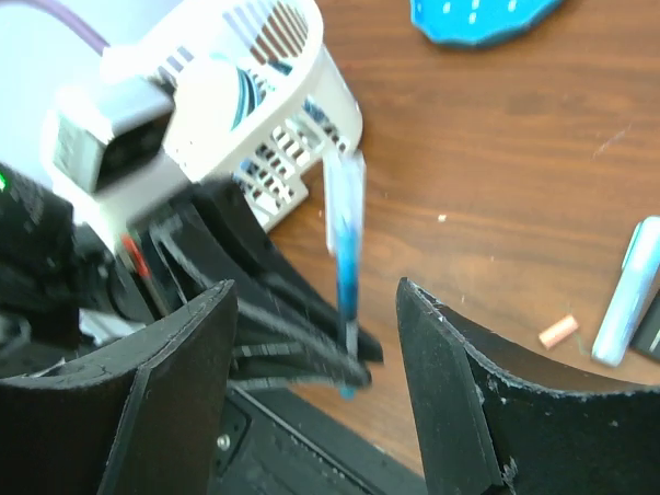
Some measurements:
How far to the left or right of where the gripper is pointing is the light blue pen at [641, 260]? Right: 24.5 centimeters.
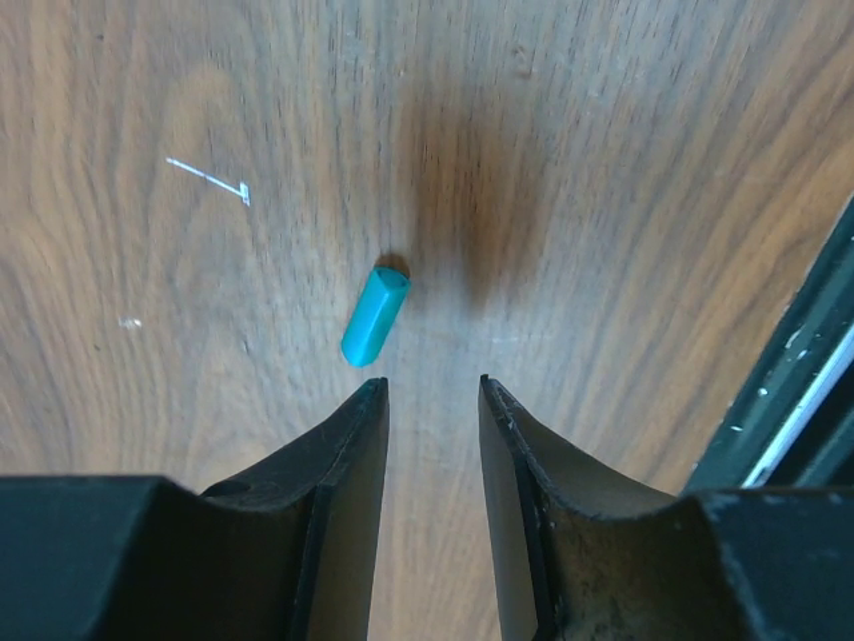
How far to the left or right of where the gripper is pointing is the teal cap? Left: 1.3 centimeters.
